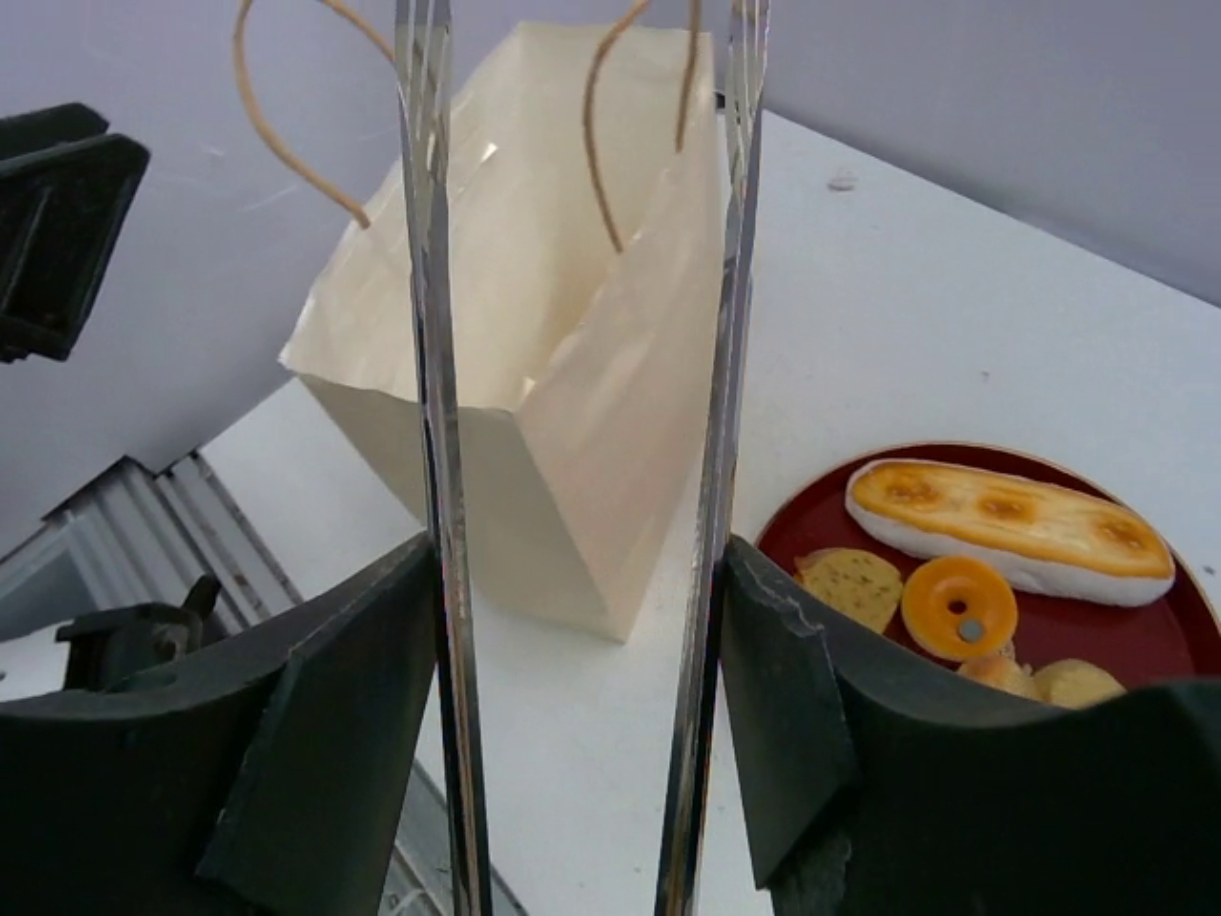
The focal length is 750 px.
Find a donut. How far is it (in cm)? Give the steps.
Position in the image: (960, 605)
Endpoints: (906, 625), (1011, 590)
Apparent span = sqrt((1011 - 906)^2 + (625 - 590)^2) = 111 px
True span: about 7.1 cm
Distance = focal length * true span / apparent span = 750 * 7.1 / 111 = 48.0 cm
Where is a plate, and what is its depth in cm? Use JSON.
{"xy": [1158, 640], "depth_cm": 48.2}
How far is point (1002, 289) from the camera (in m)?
0.652
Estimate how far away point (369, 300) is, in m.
0.375
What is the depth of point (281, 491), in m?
0.695
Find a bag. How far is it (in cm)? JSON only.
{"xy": [582, 342], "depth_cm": 32.8}
